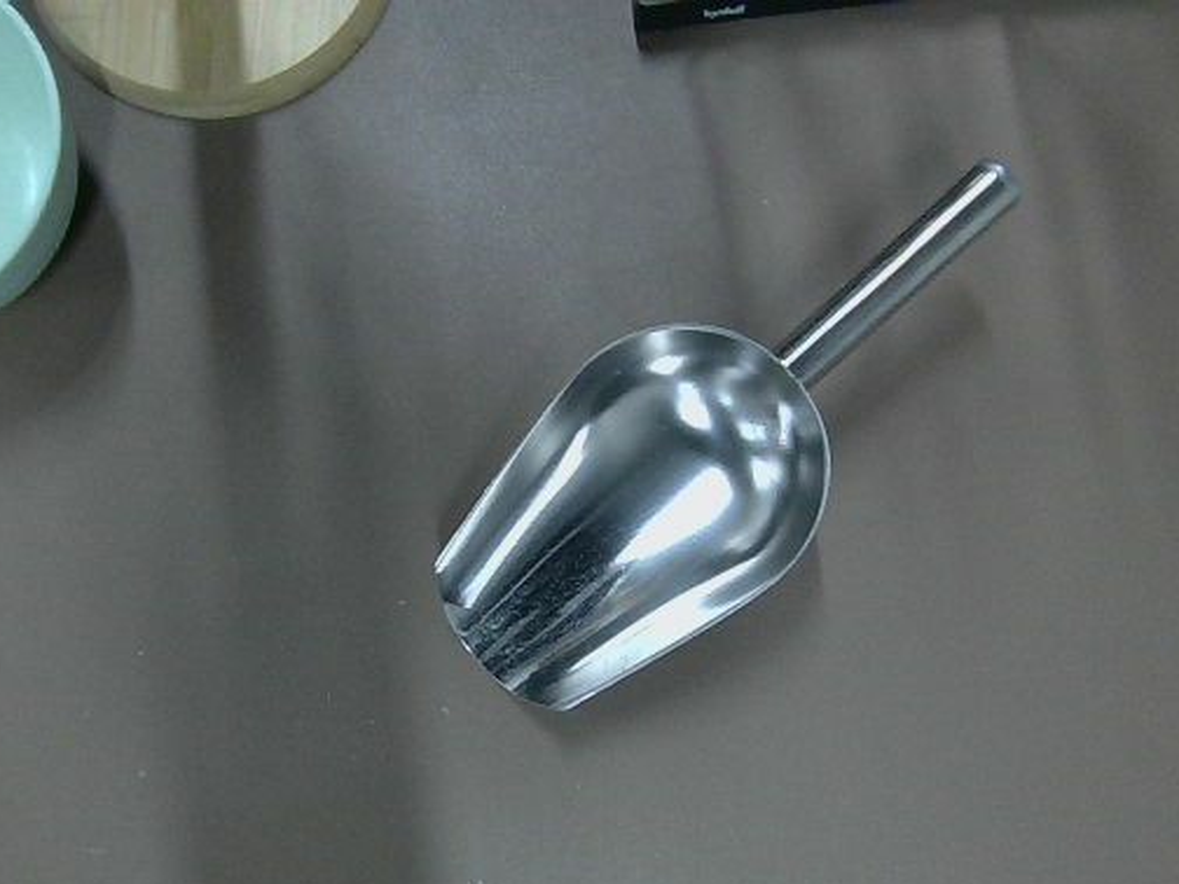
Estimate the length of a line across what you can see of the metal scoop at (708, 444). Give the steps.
Actual size ≈ 23.8 cm
Edges: (485, 668), (992, 162)
Apparent size = √((992 − 485)² + (668 − 162)²) = 716 px
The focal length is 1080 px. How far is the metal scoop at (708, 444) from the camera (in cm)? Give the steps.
Distance from the camera = focal length × actual size ÷ apparent size = 1080 × 23.8 ÷ 716 = 35.9 cm
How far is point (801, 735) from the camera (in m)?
0.389
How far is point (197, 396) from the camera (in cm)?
41.0
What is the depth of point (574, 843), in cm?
38.9
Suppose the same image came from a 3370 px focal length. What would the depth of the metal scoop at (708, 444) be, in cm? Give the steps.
Distance from the camera = focal length × actual size ÷ apparent size = 3370 × 23.8 ÷ 716 = 112.0 cm
